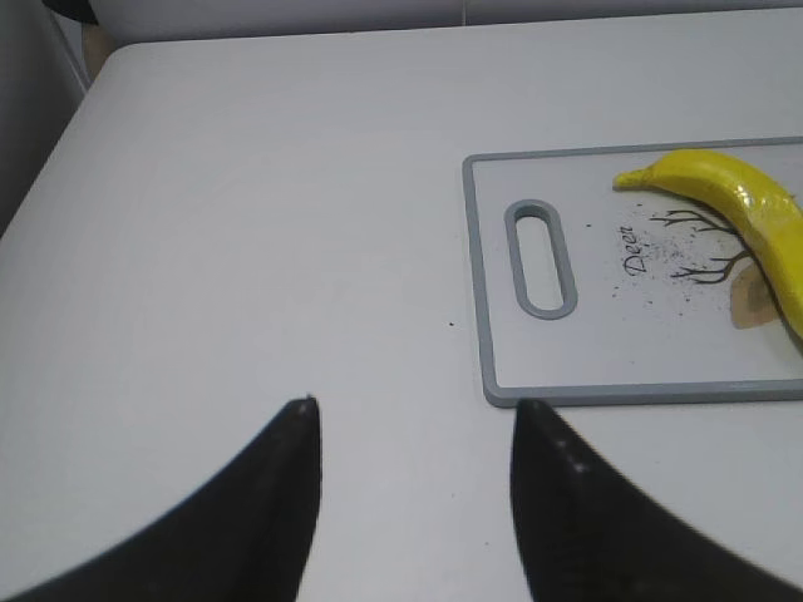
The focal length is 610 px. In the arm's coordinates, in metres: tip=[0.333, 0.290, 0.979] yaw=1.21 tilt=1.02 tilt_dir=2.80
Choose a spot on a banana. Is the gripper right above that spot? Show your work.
Banana: pixel (762, 212)
Spot straight below the gripper: below the picture
Gap right in the picture ~ 0.227 m
Gap up in the picture ~ 0.243 m
Picture right, in the arm's axes = (cos(yaw), sin(yaw)) = (cos(1.21), sin(1.21)) = (0.353, 0.936)
Picture up, in the arm's axes = (-sin(yaw), cos(yaw)) = (-0.936, 0.353)
Move = gap right * picture right + gap up * picture up = 0.227 * (0.353, 0.936) + 0.243 * (-0.936, 0.353) = (-0.147, 0.298) m
Goal = tip + move = (0.333, 0.290) + (-0.147, 0.298) = (0.186, 0.588) m
Length of the move = sqrt((-0.147)**2 + 0.298**2) = 0.332 m
Lined up (within 0.02 m)? 0.332 >= 0.02, so no
